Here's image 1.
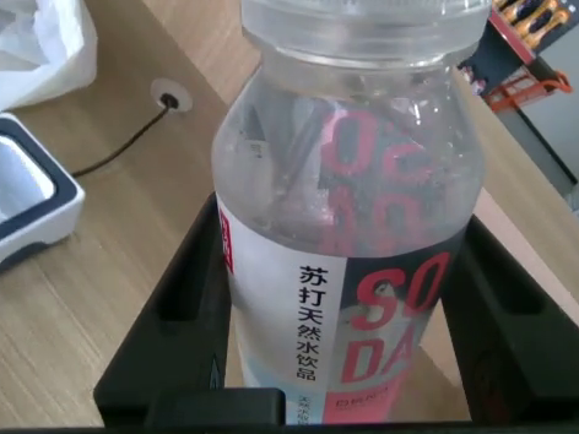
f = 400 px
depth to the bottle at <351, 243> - 7.6 cm
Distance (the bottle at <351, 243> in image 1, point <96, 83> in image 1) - 48.3 cm
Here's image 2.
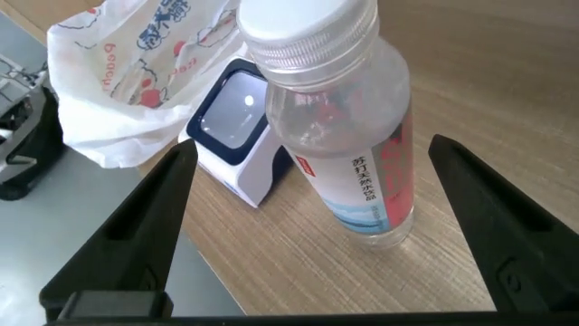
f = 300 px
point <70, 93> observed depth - 36.1 cm
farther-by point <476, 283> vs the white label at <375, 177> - 6.7 cm
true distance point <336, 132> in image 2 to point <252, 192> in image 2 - 17.2 cm
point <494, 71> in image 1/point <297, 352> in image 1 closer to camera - Point <297, 352> in image 1
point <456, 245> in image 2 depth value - 20.4 cm
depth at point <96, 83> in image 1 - 46.6 cm
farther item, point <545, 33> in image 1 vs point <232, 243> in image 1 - Point <545, 33> in image 1
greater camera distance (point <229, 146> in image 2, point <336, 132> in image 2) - Point <229, 146> in image 2
